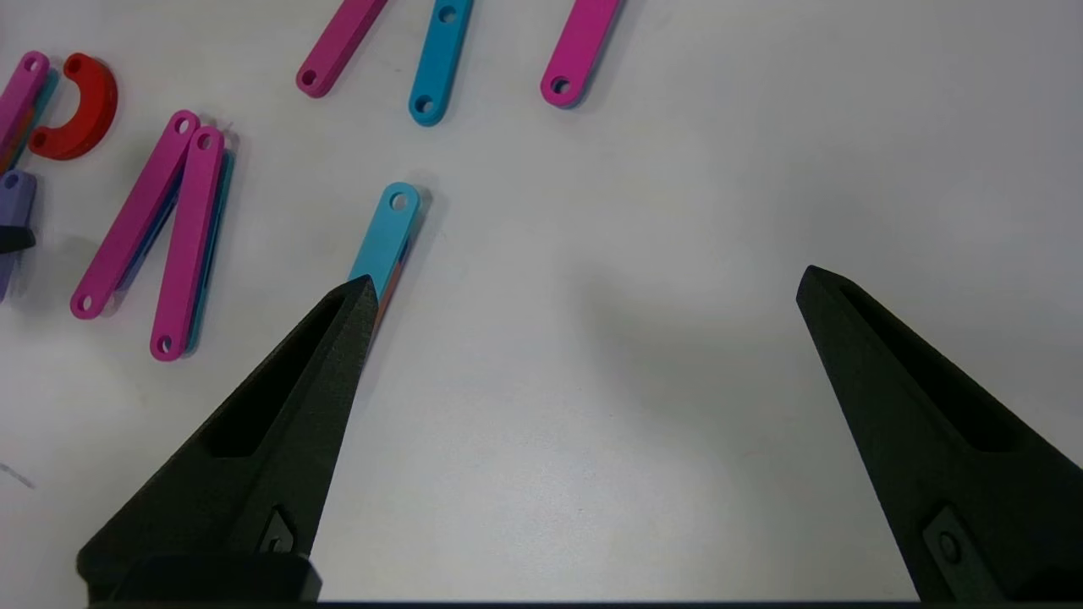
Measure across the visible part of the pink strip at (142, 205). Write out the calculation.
Actual size ≈ 12.8 cm
Opposite edges: (80, 318), (193, 114)
Size in the image = √((193 - 80)² + (318 - 114)²) = 233 px
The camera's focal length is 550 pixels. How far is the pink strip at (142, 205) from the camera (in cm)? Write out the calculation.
Distance from the camera = focal length · actual size / size in the image = 550 · 12.8 / 233 = 30.2 cm
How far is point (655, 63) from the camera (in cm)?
26.5
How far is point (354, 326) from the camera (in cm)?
11.1
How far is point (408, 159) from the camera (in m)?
0.285
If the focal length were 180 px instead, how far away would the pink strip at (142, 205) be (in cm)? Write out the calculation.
Distance from the camera = focal length · actual size / size in the image = 180 · 12.8 / 233 = 9.9 cm
